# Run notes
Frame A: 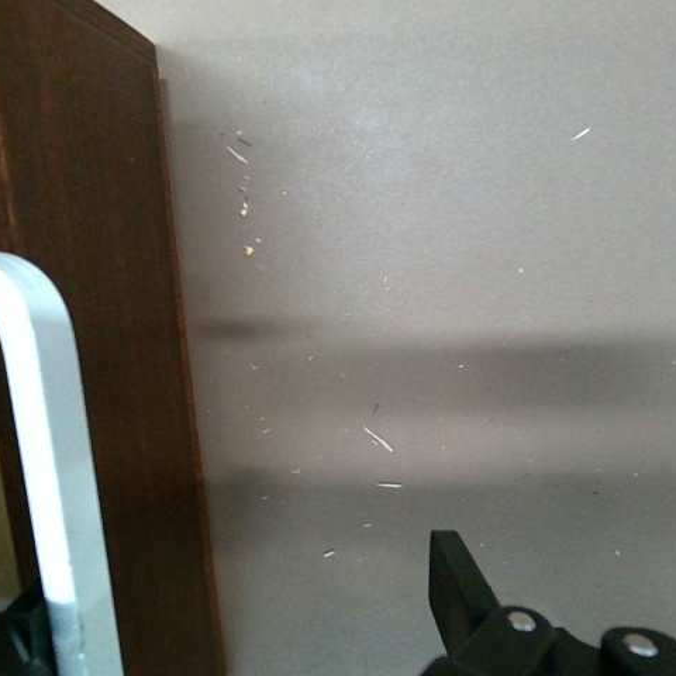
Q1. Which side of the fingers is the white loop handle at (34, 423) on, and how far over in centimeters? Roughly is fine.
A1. 4 cm to the left

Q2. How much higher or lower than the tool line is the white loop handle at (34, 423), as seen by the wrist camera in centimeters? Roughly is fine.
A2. 5 cm up

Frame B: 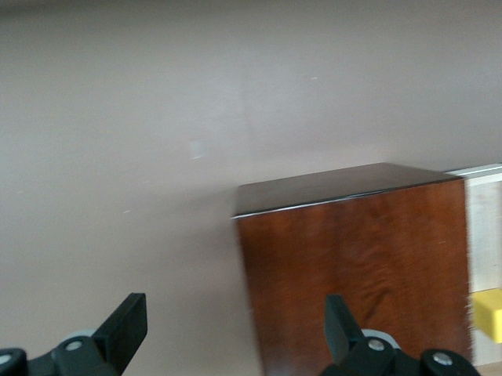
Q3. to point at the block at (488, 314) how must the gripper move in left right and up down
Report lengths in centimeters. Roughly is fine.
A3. 33 cm to the right, 13 cm down

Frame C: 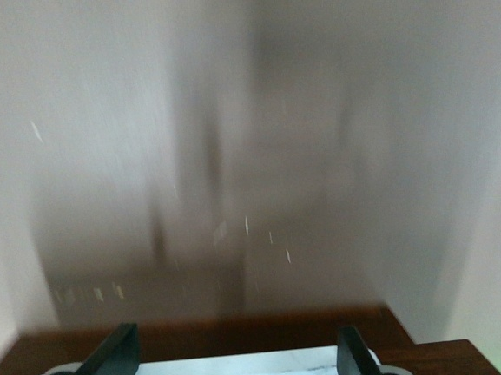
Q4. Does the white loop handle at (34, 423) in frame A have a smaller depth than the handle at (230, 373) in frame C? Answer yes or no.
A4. yes

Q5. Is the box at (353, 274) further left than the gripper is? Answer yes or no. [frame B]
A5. no

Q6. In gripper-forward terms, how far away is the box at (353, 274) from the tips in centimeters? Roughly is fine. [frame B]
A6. about 17 cm

